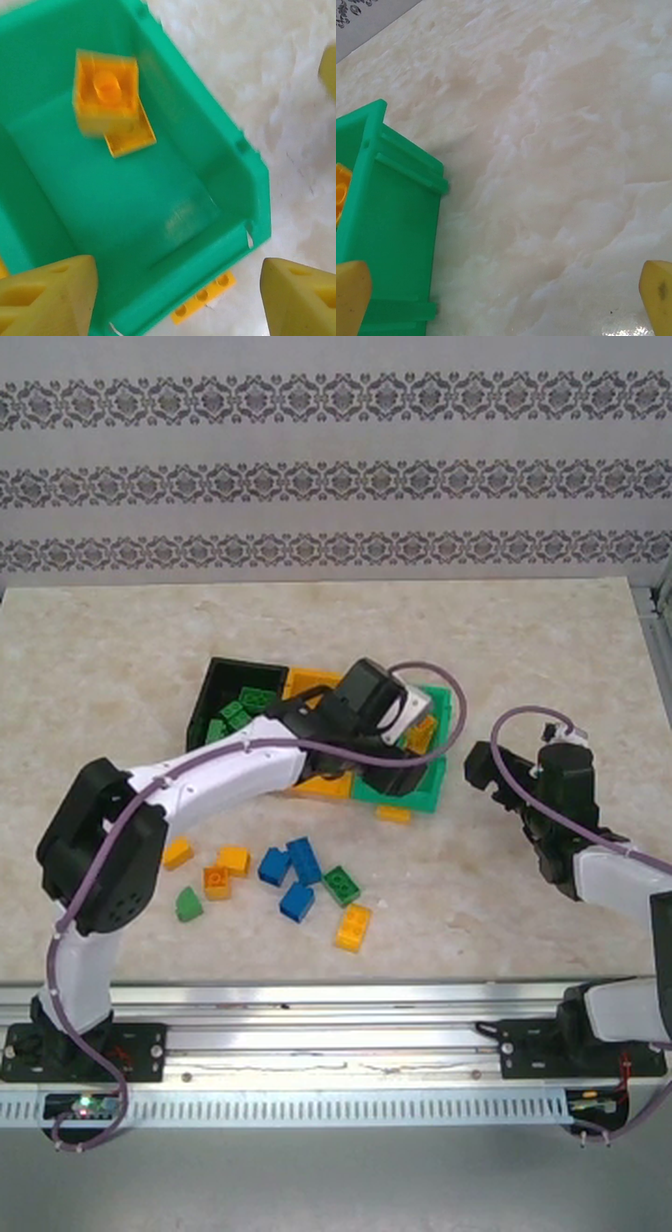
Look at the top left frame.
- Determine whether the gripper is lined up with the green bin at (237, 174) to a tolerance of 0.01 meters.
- Nope
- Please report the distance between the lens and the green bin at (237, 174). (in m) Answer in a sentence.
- The camera is 0.147 meters from the green bin at (237, 174).
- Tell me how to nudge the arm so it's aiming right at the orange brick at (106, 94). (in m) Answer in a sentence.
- Move 0.045 meters left and 0.040 meters up to align with the orange brick at (106, 94).
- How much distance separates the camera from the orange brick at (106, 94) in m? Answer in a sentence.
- It's roughly 0.167 meters from the lens.
